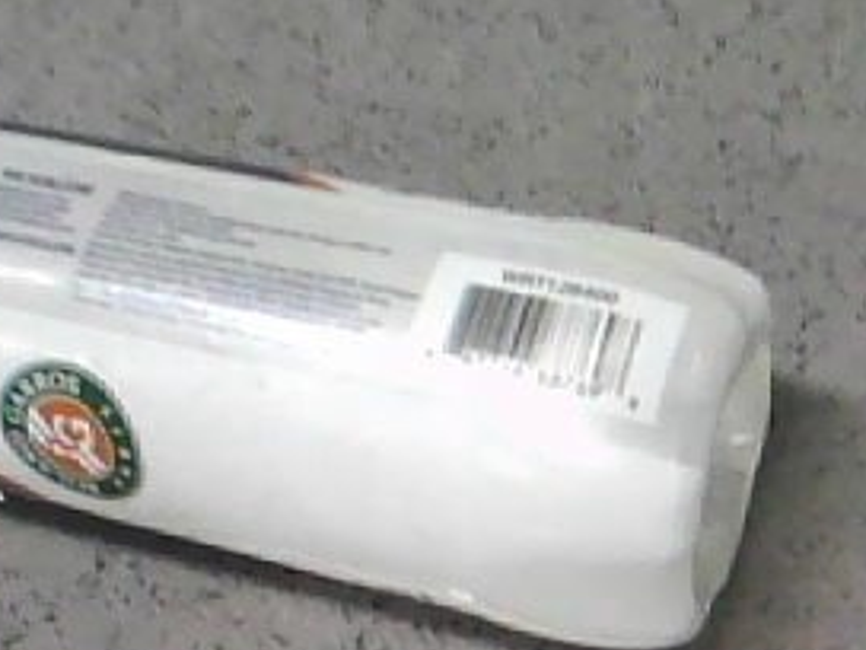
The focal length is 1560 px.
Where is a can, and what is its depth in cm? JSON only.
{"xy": [488, 412], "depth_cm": 25.8}
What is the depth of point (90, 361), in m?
0.279
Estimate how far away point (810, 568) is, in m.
0.311
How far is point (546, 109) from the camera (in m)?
0.396
